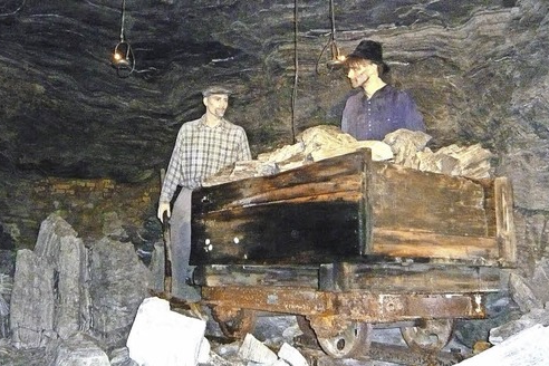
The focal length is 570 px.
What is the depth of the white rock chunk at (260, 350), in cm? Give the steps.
Edges: (243, 340), (277, 360)
True span ≈ 29.8 cm
Apparent span = √((277 - 243)² + (360 - 340)²) = 39 px
Distance = focal length · true span / apparent span = 570 · 29.8 / 39 = 435.5 cm
